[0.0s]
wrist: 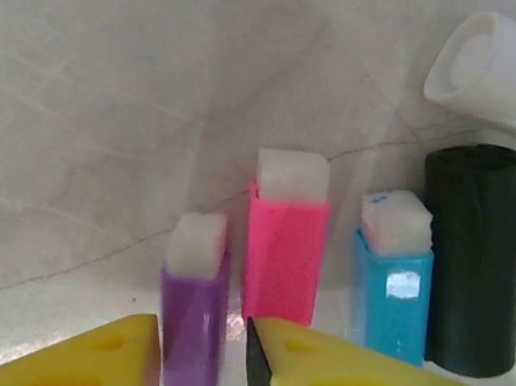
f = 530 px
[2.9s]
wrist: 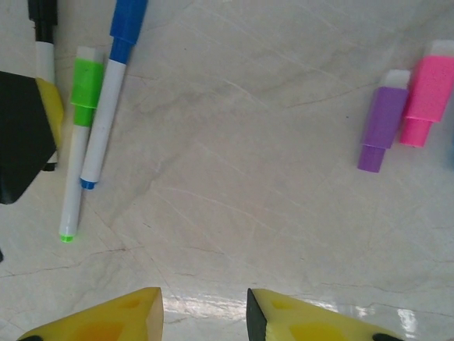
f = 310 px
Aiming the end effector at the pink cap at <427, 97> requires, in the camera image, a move up.
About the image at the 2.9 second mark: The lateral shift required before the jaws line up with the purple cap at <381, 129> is 7.3 cm right.
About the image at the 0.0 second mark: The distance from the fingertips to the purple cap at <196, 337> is 0.2 cm.
